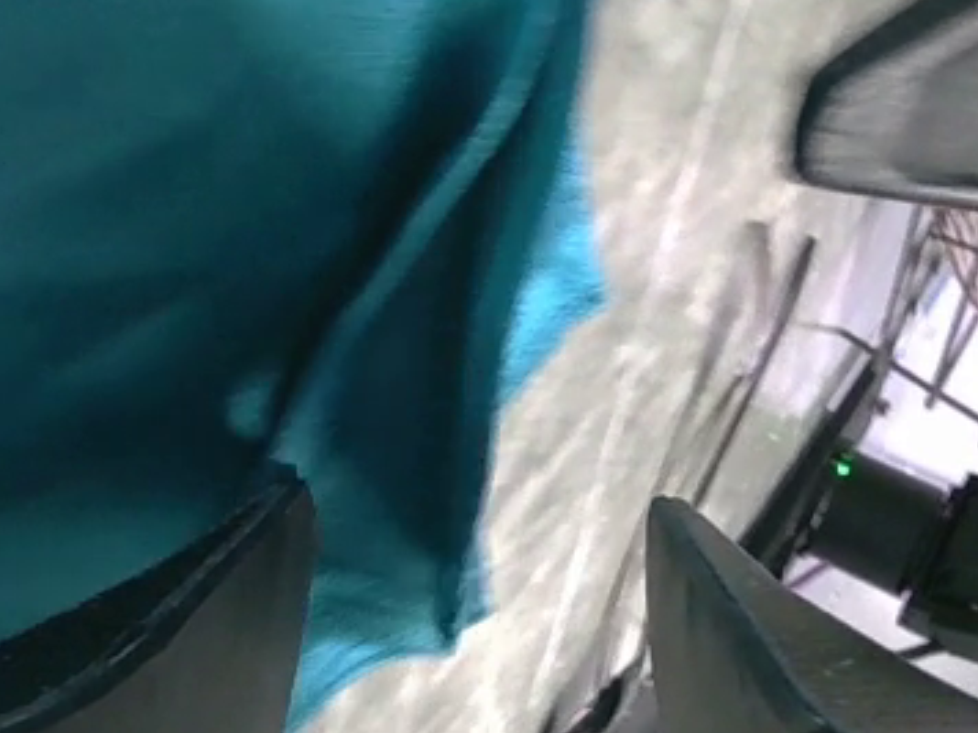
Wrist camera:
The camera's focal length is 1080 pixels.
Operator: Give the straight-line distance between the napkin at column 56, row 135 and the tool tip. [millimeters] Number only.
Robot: 73
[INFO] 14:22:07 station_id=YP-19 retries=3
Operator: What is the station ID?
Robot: YP-19
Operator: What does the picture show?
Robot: A close-up of folded teal fabric on a pale, creased surface, with dark gripper parts at the edges and black equipment with a green light in the background.
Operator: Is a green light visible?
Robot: Yes, a small green light is glowing on the right.
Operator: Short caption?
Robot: Teal fabric on a pale surface
